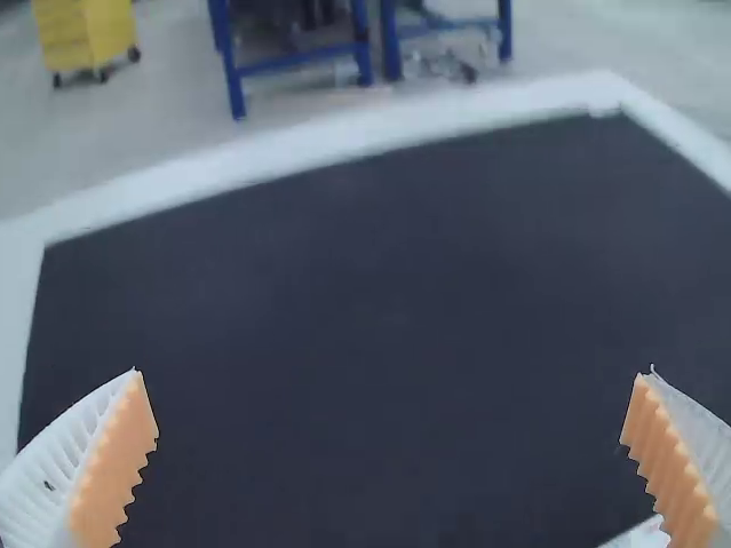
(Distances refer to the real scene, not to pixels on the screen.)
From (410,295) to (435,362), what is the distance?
0.103 metres

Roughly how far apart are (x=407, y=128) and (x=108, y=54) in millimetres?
3978

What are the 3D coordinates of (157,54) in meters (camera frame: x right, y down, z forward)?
(-1.712, -1.789, 4.577)

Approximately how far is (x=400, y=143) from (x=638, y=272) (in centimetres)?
45.1

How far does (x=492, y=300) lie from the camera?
670mm

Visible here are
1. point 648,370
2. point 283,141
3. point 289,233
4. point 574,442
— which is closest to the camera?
point 574,442

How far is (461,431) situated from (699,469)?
1.508ft

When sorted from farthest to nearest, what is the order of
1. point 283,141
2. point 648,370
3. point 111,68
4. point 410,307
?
point 111,68
point 283,141
point 410,307
point 648,370

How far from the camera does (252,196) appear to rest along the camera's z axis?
90.0cm

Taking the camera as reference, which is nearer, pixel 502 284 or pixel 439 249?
pixel 502 284

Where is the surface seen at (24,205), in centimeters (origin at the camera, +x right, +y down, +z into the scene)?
(-184.4, -37.7, 288.7)

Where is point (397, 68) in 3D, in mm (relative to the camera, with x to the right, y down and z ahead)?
(173, -1171, 3422)

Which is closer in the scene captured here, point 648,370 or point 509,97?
point 648,370

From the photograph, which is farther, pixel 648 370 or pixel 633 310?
pixel 633 310

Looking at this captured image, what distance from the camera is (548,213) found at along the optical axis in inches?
31.25

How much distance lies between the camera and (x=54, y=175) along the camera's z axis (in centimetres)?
309.1

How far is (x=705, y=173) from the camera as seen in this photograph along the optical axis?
853 millimetres

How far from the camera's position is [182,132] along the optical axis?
128.25 inches

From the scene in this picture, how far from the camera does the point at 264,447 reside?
1.781 ft

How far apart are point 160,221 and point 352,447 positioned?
0.497 m

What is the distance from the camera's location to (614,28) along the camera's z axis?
418.8 cm

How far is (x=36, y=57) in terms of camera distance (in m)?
5.373

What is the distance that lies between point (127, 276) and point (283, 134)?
411mm
